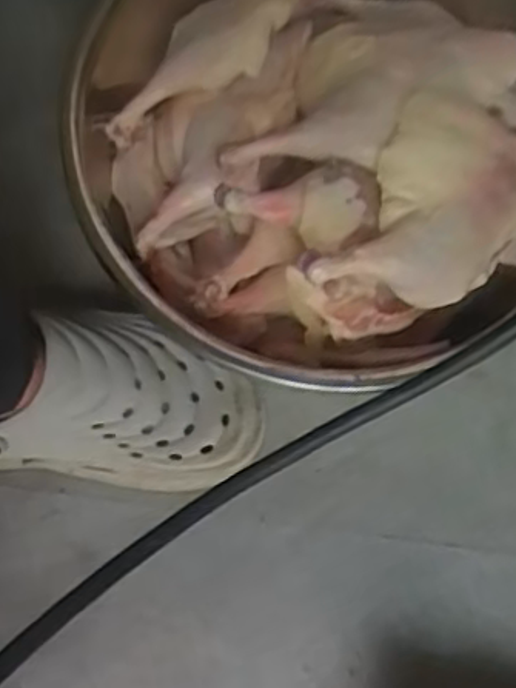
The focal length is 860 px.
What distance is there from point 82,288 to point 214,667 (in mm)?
278

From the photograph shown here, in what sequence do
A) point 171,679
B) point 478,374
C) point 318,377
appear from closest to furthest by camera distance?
point 318,377 < point 171,679 < point 478,374

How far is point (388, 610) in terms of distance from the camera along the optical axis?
590 millimetres

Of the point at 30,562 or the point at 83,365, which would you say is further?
the point at 30,562

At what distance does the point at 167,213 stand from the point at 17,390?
0.572ft

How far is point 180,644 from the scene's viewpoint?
22.37 inches

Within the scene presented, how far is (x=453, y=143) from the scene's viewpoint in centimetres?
53.8

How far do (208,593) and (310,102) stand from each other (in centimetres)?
33.1

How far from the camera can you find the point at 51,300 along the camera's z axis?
59.6cm

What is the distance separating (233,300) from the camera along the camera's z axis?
1.916 feet

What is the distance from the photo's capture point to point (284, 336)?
1.955 feet

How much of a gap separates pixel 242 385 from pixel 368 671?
21.6cm

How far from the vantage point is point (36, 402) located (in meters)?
0.52

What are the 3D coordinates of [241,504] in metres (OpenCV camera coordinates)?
(-0.012, 0.111, 0.592)

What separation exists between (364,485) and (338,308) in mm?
150

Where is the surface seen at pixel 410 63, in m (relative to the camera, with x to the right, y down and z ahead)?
(0.093, -0.171, 0.556)

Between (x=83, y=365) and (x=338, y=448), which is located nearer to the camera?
(x=83, y=365)

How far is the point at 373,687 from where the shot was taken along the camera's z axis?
575 mm

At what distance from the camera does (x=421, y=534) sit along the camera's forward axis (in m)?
0.60

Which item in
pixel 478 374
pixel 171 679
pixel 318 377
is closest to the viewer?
pixel 318 377

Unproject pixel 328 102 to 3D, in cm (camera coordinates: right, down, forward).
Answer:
(4.3, -14.6, 54.7)

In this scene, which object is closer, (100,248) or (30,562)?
(100,248)

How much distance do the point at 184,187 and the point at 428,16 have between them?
0.680ft
